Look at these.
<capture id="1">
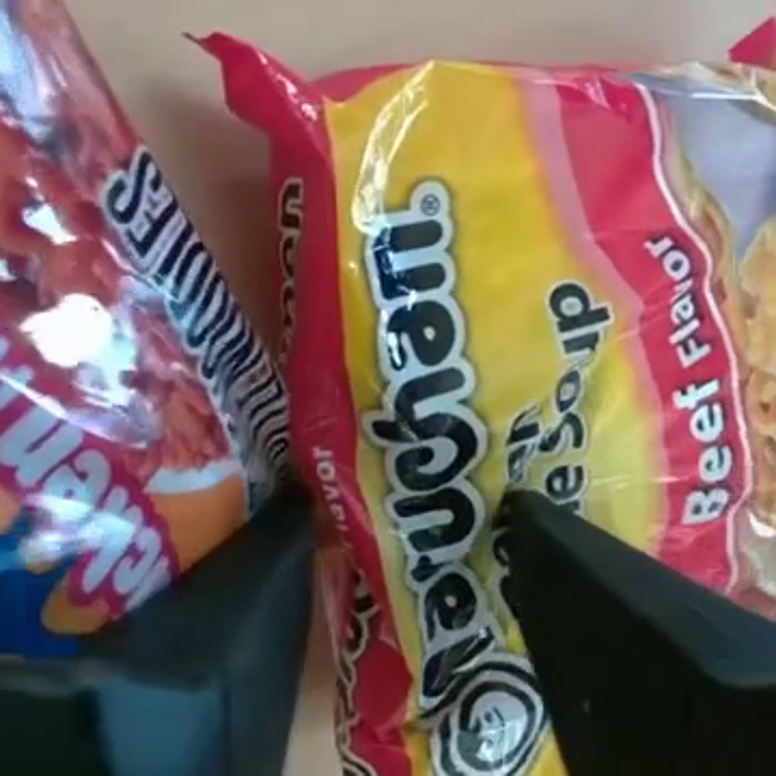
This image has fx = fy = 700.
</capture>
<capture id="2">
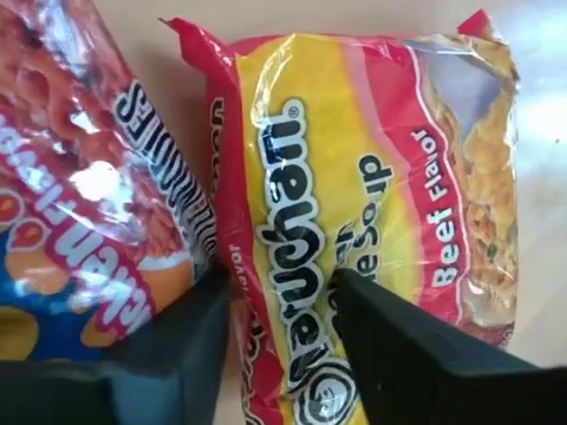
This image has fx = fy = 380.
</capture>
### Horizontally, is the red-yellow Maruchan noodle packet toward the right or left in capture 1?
right

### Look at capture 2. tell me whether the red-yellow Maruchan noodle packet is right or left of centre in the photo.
right

